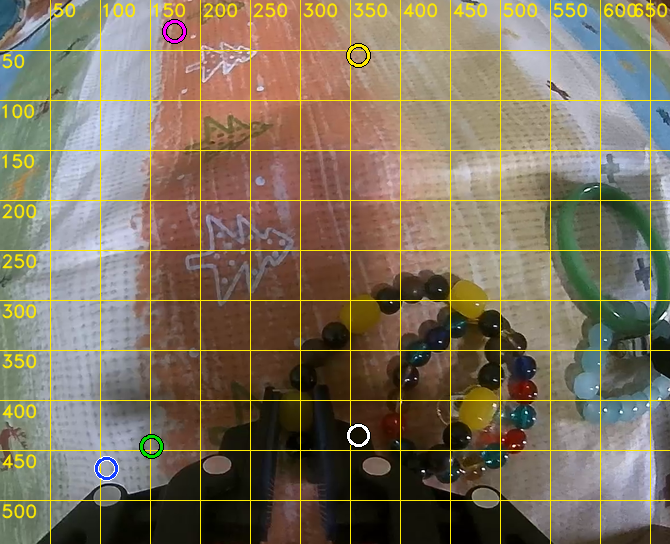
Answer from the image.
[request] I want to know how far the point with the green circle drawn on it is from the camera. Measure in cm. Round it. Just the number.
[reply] 10
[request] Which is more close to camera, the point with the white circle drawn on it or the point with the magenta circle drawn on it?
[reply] point with the white circle drawn on it
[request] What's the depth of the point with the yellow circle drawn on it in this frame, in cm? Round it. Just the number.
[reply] 17
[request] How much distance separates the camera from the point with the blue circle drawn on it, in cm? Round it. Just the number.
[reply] 10
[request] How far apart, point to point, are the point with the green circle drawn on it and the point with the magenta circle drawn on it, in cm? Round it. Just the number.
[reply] 26
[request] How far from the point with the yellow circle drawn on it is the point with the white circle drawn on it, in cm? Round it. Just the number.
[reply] 19
